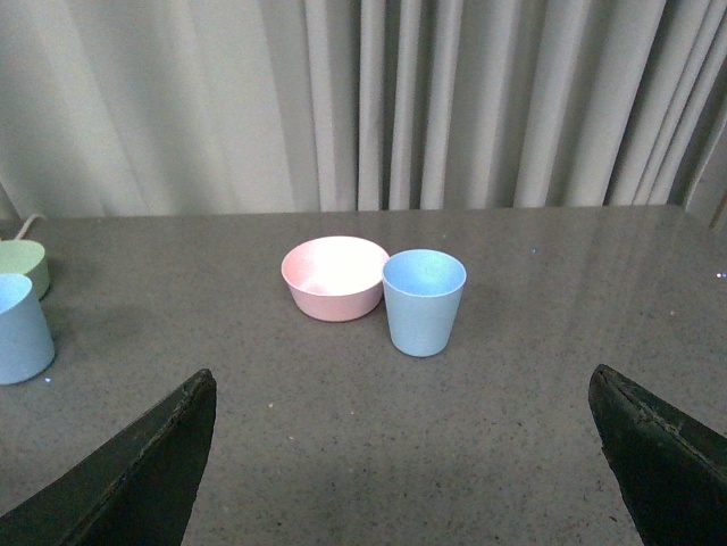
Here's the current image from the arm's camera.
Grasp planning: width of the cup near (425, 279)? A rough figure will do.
about 67 mm

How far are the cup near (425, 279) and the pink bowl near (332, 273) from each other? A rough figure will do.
about 138 mm

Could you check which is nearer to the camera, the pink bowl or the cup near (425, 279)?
the cup

